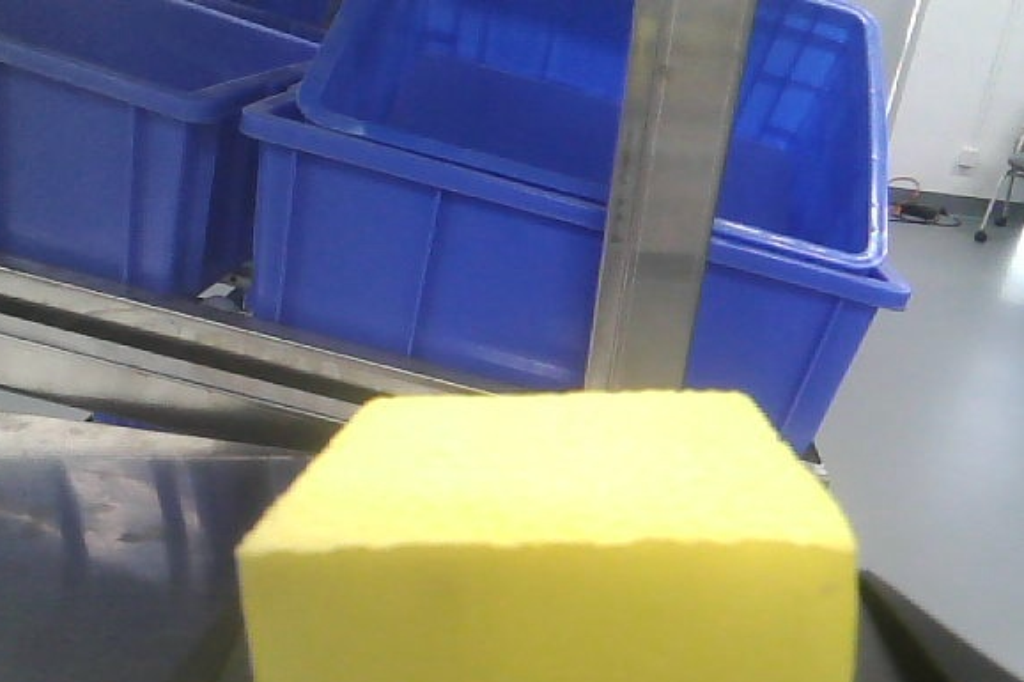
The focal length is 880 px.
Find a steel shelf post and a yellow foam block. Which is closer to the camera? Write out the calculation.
Steel shelf post: pixel (672, 176), depth ≈ 50.7 cm
Yellow foam block: pixel (558, 619), depth ≈ 7.5 cm
Comparison: 7.5 < 50.7
Closer: yellow foam block
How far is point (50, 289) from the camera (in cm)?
60.8
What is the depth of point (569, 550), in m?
0.073
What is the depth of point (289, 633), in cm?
7.7
